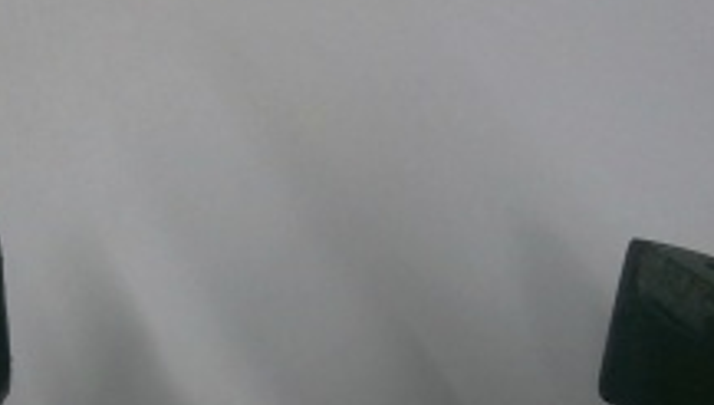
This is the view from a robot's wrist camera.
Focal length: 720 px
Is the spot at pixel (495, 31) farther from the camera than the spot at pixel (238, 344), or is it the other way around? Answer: The spot at pixel (495, 31).
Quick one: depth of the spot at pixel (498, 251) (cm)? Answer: 14.4 centimetres.
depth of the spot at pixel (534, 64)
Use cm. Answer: 16.9 centimetres.
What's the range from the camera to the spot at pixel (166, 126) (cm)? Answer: 15.1 centimetres.
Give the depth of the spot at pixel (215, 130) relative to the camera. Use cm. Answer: 15.2 centimetres.
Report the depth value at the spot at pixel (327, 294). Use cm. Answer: 13.6 centimetres.
